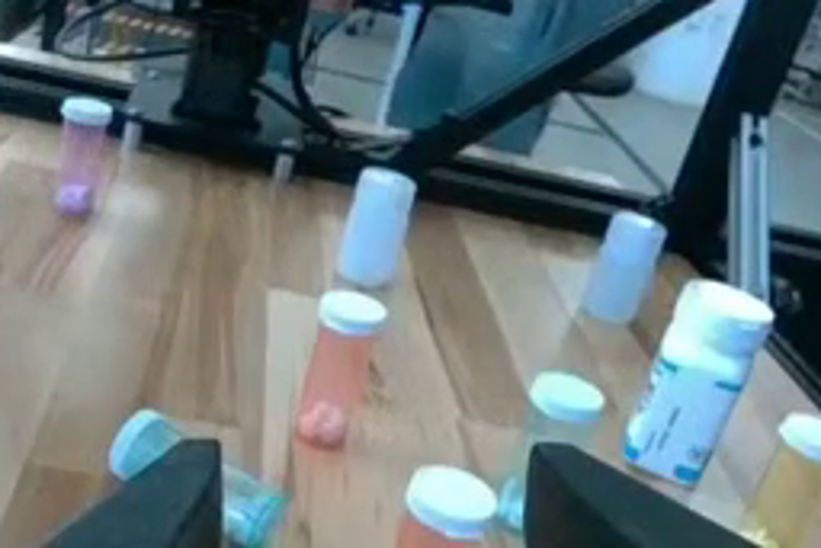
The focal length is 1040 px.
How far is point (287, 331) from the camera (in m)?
0.522
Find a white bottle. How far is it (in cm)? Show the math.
Location: (723, 322)
Opposite edges: (656, 365), (736, 400)
Span in pixels = √((736 − 656)² + (400 − 365)²) = 87 px
True span ≈ 3.6 cm
Depth = focal length × true span ÷ span in pixels = 1040 × 3.6 ÷ 87 = 43.0 cm
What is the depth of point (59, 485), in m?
0.371
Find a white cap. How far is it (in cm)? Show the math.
Location: (453, 501)
Opposite edges: (410, 481), (488, 520)
Span in pixels = √((488 − 410)² + (520 − 481)²) = 87 px
True span ≈ 2.5 cm
Depth = focal length × true span ÷ span in pixels = 1040 × 2.5 ÷ 87 = 29.9 cm
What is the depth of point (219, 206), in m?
0.653
